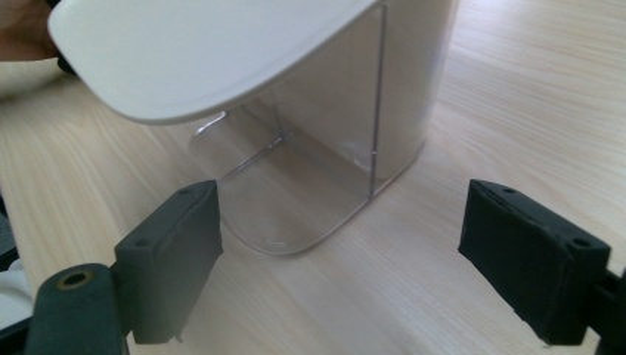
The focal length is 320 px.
Query: what is distance of the lid at (x=205, y=51) to the camera
Result: About 11.1 cm
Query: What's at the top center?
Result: It's a clear plastic container with a white lid.
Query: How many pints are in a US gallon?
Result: There are eight pints in a US gallon.
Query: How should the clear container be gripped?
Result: Gently, by its sides.
Query: What's the range from the camera to pixel (x=411, y=160)?
Result: About 21.1 cm
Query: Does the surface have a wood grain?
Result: Yes, a light wood grain.
